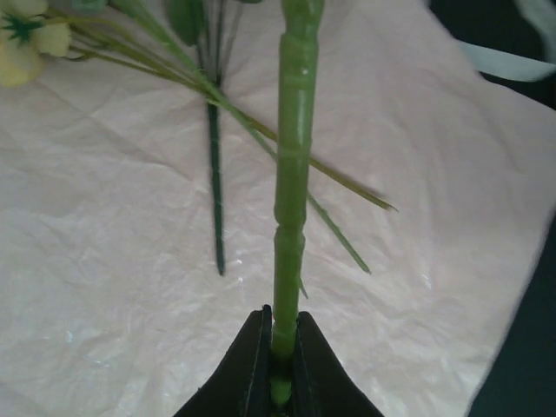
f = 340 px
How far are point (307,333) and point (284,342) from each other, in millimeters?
8

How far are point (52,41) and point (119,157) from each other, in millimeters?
87

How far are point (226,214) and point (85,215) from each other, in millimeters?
107

